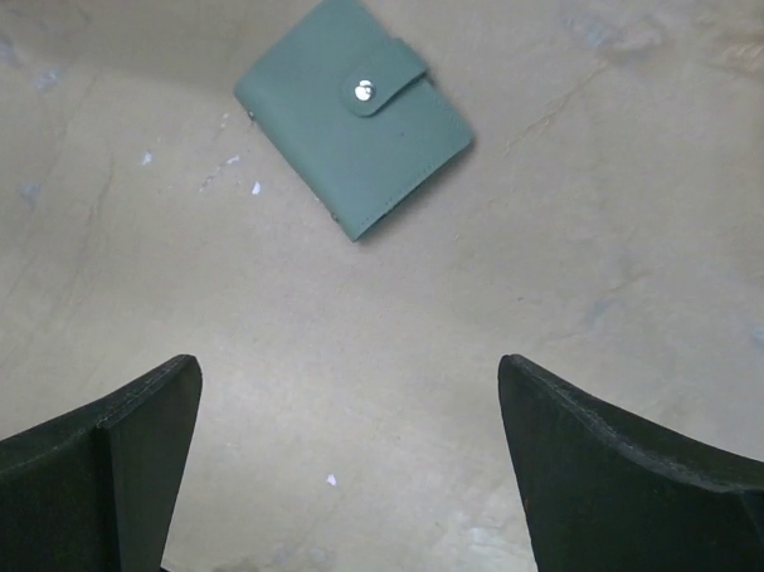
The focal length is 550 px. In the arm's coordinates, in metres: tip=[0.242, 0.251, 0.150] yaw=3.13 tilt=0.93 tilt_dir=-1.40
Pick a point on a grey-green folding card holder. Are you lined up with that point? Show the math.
Grey-green folding card holder: at (353, 113)
Spot straight below the gripper: (415, 343)
Gap right in the picture ≈ -0.027 m
Gap up in the picture ≈ 0.116 m
Picture right, in the arm's axes = (cos(yaw), sin(yaw)) = (cos(3.13), sin(3.13)) = (-1.000, 0.012)
Picture up, in the arm's axes = (-sin(yaw), cos(yaw)) = (-0.012, -1.000)
Move = gap right × picture right + gap up × picture up = -0.027 × (-1.000, 0.012) + 0.116 × (-0.012, -1.000) = (0.026, -0.116) m
Target = tip + move = (0.242, 0.251) + (0.026, -0.116) = (0.268, 0.135) m
Length of the move = √(0.026² + (-0.116)²) = 0.119 m
Lined up (within 0.02 m)? 0.119 ≥ 0.02, so no
